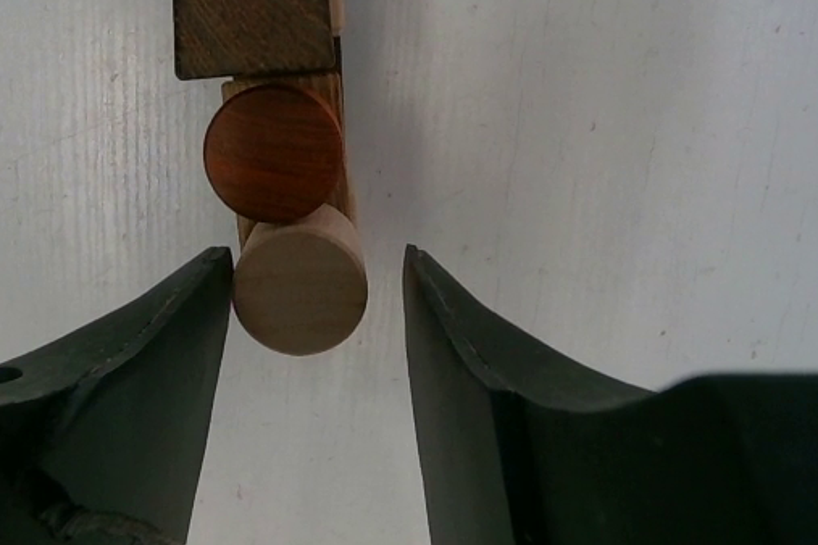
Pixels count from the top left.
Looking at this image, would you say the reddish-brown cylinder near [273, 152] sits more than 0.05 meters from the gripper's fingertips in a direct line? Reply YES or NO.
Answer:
NO
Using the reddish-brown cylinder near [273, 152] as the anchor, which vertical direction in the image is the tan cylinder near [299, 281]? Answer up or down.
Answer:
down
